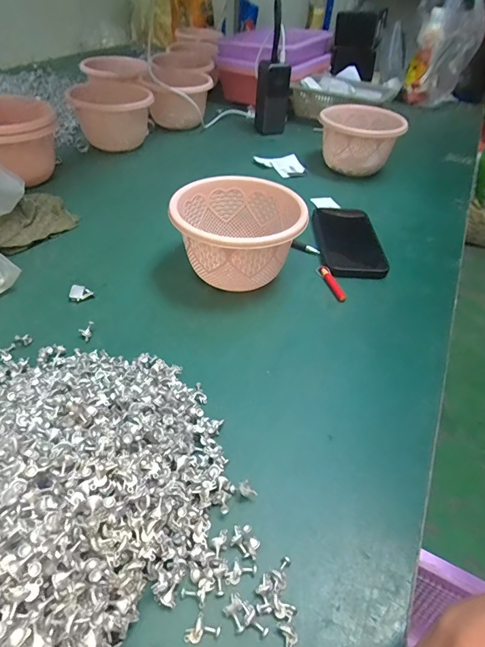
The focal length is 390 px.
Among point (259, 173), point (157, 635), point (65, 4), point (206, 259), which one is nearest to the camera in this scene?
point (157, 635)

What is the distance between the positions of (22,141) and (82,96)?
19.6 centimetres

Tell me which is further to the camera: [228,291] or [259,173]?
[259,173]

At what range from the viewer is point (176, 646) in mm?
221

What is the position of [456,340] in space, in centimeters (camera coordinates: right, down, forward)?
(76.0, 6.2, 138.5)

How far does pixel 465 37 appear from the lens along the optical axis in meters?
0.751

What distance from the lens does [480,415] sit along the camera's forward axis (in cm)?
114.0

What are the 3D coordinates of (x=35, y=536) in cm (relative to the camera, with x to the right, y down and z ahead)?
(-10.6, 10.9, 20.0)

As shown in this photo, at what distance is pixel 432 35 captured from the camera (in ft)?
2.647

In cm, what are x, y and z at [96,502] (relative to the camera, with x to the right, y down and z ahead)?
(-7.9, 9.7, 21.1)

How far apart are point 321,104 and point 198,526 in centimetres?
82.4

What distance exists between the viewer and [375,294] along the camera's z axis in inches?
18.25

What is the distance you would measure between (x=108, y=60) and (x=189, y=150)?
0.252 meters

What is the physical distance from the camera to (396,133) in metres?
0.612

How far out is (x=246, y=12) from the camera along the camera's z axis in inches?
69.66

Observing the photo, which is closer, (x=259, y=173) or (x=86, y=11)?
(x=259, y=173)

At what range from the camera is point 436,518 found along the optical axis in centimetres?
92.5

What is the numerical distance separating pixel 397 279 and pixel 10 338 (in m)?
0.435

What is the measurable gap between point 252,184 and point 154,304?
0.602 feet

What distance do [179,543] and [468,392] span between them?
1.182m

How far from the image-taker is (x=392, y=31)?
0.884 m

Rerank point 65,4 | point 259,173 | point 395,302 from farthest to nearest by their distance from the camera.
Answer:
point 65,4 → point 259,173 → point 395,302

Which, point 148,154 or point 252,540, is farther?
point 148,154
